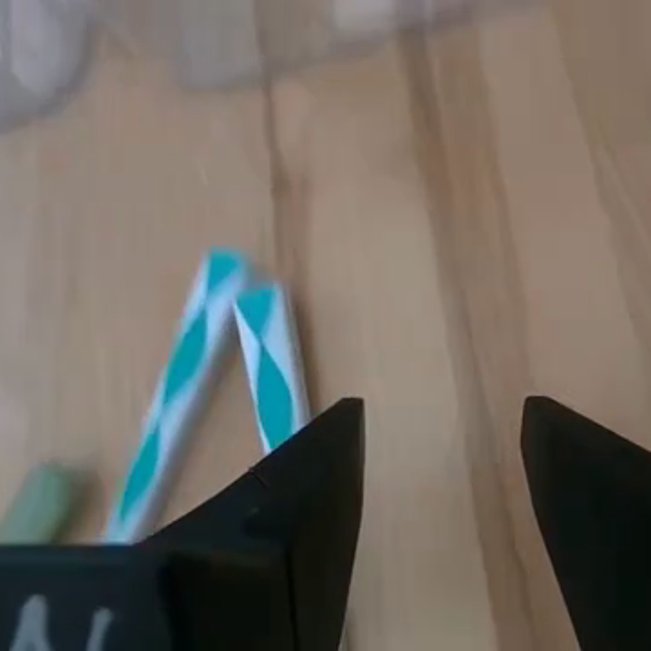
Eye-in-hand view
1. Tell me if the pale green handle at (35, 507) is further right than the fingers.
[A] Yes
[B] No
B
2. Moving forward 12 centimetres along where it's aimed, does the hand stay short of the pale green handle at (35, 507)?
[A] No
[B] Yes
A
